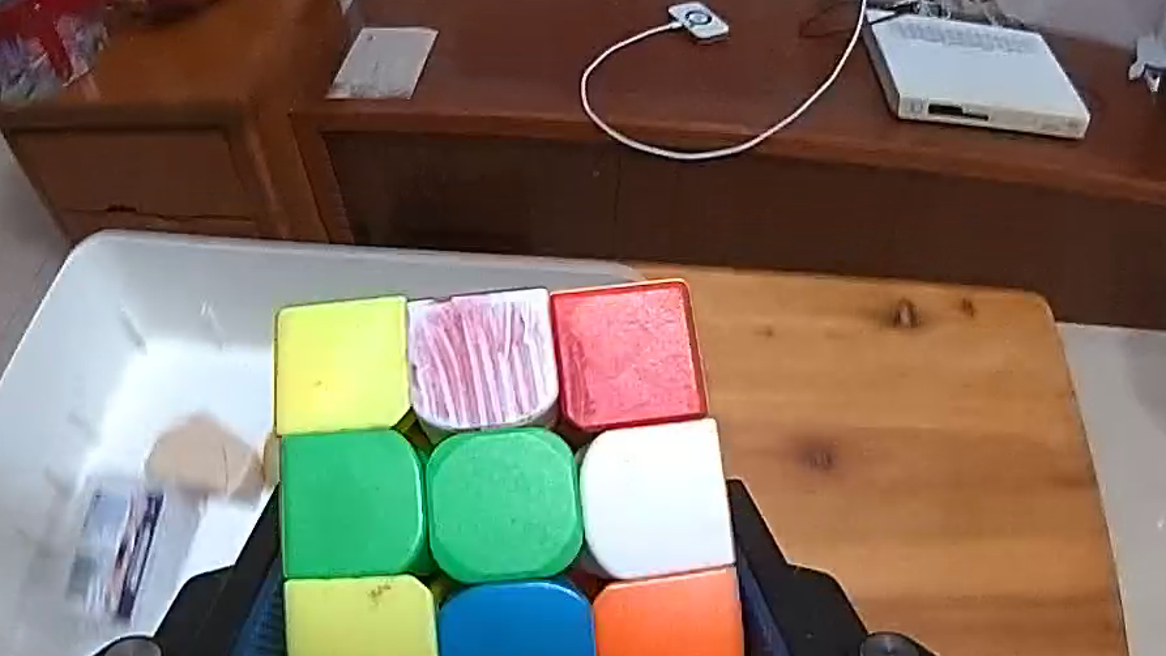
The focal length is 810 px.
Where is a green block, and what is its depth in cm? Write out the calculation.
Location: (504, 495)
Edges: (497, 431), (509, 579)
Span in the image = sqrt((509 - 497)**2 + (579 - 431)**2) = 148 px
True span ~ 1.8 cm
Depth = focal length * true span / span in the image = 810 * 1.8 / 148 = 9.9 cm
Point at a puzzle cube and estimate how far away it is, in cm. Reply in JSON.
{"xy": [359, 637], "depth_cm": 8.7}
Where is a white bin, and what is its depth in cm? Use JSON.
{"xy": [149, 331], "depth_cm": 44.6}
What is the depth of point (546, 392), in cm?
9.5
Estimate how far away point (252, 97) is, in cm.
94.1
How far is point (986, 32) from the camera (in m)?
1.046
